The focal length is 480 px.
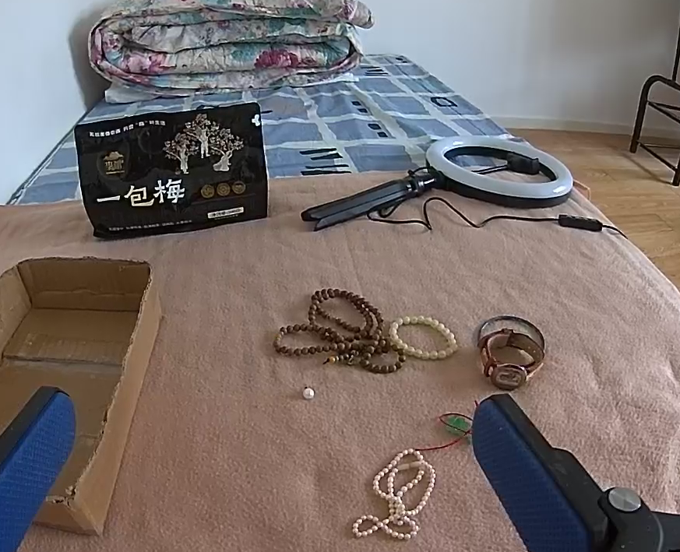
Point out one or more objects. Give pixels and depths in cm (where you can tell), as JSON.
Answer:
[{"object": "single loose pearl", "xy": [308, 392], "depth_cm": 38.7}, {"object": "open brown cardboard box", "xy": [49, 375], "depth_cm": 37.4}, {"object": "brown wooden bead string", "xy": [336, 332]}, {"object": "brown-strapped wristwatch", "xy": [508, 349], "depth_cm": 43.8}, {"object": "white pearl strand", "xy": [396, 495]}, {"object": "pinkish-brown blanket", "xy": [234, 546], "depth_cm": 28.0}]

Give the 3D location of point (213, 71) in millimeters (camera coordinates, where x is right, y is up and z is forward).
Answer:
(-310, 523, 1117)

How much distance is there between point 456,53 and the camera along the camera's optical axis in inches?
65.90

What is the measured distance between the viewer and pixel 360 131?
0.922 m

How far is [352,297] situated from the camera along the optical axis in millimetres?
485

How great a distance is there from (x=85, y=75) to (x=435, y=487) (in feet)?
4.141

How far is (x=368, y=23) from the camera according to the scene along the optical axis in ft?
3.778

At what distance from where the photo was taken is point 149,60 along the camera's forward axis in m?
1.051

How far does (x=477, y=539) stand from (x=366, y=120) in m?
0.866

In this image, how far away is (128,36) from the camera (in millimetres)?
1019

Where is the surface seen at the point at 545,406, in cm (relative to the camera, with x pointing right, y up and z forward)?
(18.2, -11.2, 38.3)

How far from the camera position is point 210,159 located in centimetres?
56.2

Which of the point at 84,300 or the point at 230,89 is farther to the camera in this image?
the point at 230,89

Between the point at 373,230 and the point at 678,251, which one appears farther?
the point at 678,251

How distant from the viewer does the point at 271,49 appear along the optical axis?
1.135 meters

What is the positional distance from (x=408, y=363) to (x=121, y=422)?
0.810 ft

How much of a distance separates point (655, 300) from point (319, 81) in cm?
100.2

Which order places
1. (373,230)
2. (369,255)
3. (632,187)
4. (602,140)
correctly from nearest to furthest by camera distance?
(369,255)
(373,230)
(632,187)
(602,140)
